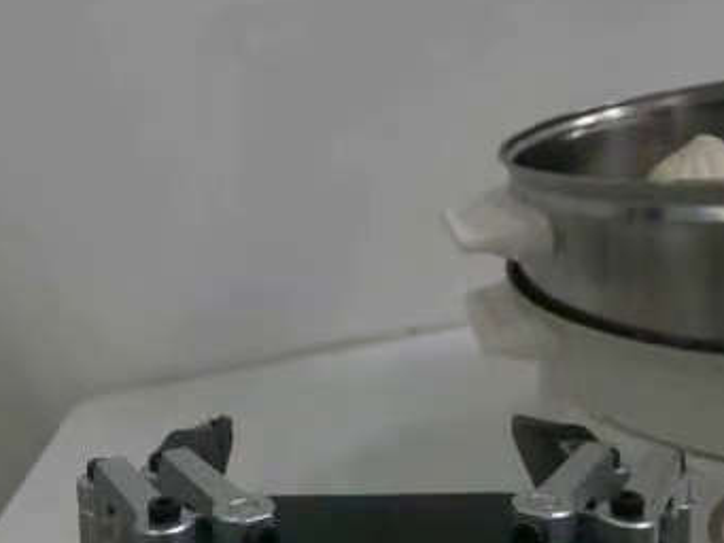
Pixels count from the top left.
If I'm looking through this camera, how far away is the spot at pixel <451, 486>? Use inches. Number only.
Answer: 19.1
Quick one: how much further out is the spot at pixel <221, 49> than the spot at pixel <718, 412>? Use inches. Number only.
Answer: 13.0
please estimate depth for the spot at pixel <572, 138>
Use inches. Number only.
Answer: 18.6
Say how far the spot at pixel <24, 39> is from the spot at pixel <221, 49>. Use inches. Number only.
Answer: 7.0
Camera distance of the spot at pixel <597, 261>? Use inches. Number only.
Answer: 12.7
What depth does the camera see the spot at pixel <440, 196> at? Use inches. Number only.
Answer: 27.3
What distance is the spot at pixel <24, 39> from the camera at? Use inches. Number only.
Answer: 24.3
